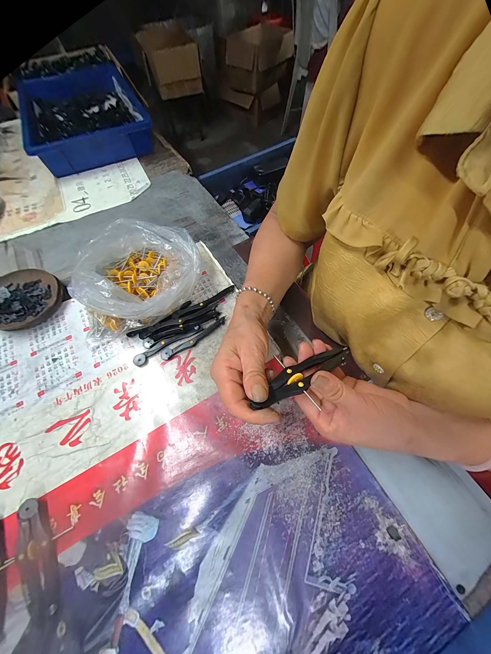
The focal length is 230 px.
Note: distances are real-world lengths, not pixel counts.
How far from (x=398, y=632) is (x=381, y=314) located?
30.2cm

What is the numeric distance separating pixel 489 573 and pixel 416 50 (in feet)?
1.497

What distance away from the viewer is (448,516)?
0.848 ft

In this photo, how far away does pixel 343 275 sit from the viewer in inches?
9.43

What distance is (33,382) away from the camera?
0.343 meters

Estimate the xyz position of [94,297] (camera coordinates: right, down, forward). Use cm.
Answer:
(-20.3, -4.0, 31.3)

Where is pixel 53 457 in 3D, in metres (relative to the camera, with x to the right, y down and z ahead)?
(-0.245, 0.167, 0.299)

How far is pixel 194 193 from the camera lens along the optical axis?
1.728 feet

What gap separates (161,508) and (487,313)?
36.6cm

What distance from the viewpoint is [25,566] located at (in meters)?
0.245

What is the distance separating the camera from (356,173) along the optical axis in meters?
0.203

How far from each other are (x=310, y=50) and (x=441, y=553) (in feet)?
7.175

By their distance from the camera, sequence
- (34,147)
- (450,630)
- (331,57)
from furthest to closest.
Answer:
1. (34,147)
2. (450,630)
3. (331,57)

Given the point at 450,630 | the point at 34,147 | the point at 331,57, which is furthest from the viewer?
the point at 34,147

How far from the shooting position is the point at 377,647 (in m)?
0.222

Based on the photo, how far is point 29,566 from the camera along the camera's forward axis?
24.6 centimetres

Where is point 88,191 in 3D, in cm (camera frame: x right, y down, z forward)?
(-36.5, -31.6, 53.6)

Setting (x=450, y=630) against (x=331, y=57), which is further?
(x=450, y=630)

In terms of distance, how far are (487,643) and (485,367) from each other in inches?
8.98

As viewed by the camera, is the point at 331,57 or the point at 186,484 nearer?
the point at 331,57

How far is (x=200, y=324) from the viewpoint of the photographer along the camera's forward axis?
0.372 meters

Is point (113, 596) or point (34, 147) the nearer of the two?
point (113, 596)

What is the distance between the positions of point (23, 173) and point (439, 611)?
105.1 centimetres
